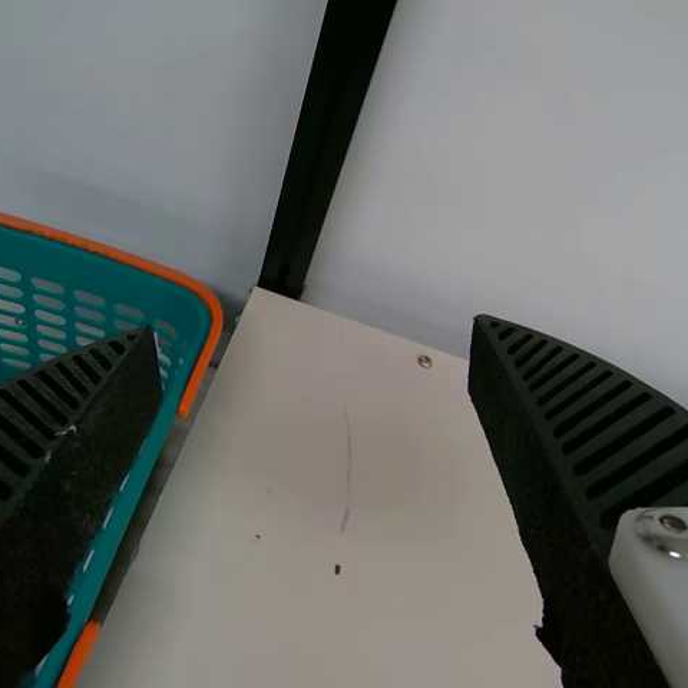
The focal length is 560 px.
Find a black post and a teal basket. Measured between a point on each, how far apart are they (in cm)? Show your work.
Black post: at (353, 29), depth ≈ 38.0 cm
Teal basket: at (0, 297), depth ≈ 48.9 cm
Difference across the image ≈ 35.8 cm
Depth difference = 48.9 − 38.0 = 10.9 cm
Distance = √(difference across the image² + depth difference²) = √(35.8² + 10.9²) = 37.4 cm
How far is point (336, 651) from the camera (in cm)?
36.8
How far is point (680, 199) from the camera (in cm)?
46.7
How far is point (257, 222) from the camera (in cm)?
55.2
